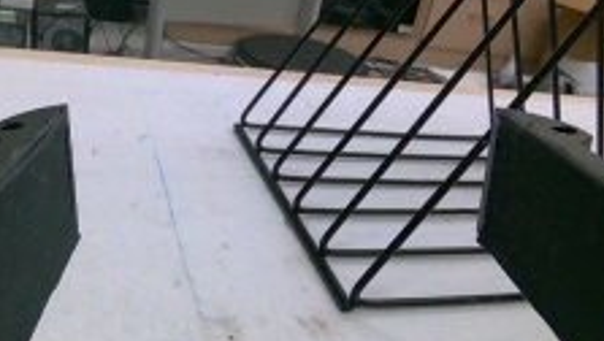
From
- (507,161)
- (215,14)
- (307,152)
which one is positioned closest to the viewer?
(507,161)

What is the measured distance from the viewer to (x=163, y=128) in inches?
13.76

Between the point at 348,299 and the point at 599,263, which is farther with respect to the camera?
the point at 348,299

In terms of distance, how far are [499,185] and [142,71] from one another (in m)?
0.357

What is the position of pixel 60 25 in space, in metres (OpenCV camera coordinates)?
(-0.686, -0.411, 1.571)

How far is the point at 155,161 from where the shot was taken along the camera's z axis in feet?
1.022

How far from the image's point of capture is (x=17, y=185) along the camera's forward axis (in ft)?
0.243

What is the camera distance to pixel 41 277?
0.276ft

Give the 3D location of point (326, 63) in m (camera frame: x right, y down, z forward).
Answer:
(0.052, -0.246, 1.347)

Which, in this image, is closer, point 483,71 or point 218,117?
point 218,117

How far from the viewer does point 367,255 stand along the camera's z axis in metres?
0.273

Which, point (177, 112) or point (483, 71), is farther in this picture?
point (483, 71)

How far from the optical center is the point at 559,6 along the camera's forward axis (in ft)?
10.100

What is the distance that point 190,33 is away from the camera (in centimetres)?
262.6

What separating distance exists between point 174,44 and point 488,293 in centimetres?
250.4

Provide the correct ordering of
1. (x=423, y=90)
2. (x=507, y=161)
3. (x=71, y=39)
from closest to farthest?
(x=507, y=161), (x=423, y=90), (x=71, y=39)

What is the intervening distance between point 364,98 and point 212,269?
263 millimetres

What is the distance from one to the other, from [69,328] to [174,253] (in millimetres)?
59

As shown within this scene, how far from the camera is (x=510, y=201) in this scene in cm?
10.5

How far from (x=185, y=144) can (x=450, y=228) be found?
0.491 ft

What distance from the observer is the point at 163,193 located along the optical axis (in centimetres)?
28.5

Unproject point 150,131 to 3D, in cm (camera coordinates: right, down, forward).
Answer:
(-9.0, -2.3, 34.0)

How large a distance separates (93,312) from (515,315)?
6.71 inches
